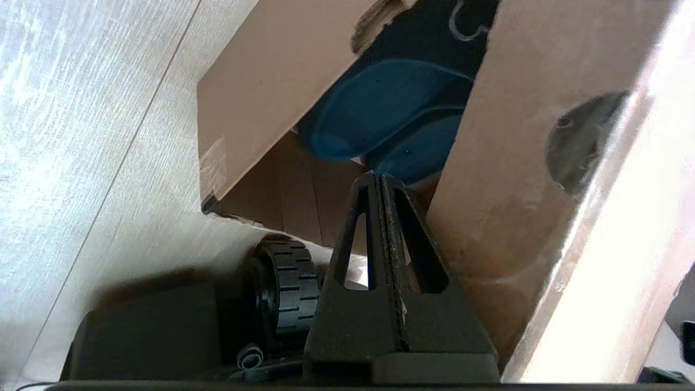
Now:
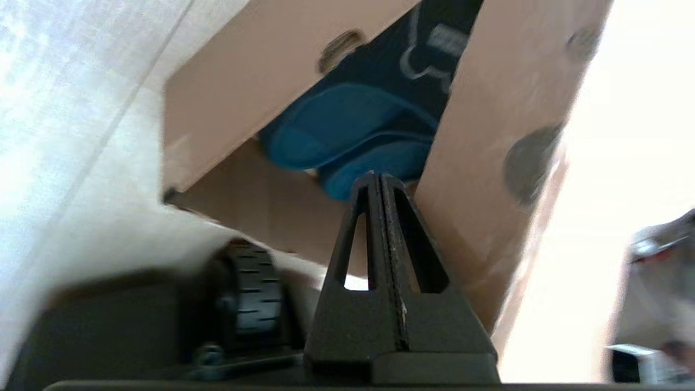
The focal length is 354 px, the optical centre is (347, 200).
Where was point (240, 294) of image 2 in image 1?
[279, 292]
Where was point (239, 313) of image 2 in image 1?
[279, 311]
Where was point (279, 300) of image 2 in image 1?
[319, 297]
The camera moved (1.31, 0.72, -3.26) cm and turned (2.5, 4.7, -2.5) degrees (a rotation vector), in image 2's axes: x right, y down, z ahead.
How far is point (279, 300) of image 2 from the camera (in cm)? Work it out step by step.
In image 1: (319, 297)
Lens distortion: small
Without the rotation = (319, 297) rotated by (-2.5, -4.7, 2.5) degrees = (284, 313)
Parallax in y = 313 - 300 = 13 px
Pixels from centre = 313 - 200 = 113 px
Depth = (focal length · move down - pixels from centre · move ahead) / parallax = (354 · 0.72 - 113 · (-3.26)) / 13 = (254.88 - (-368.38)) / 13 = 623.26 / 13 = 47.9 cm
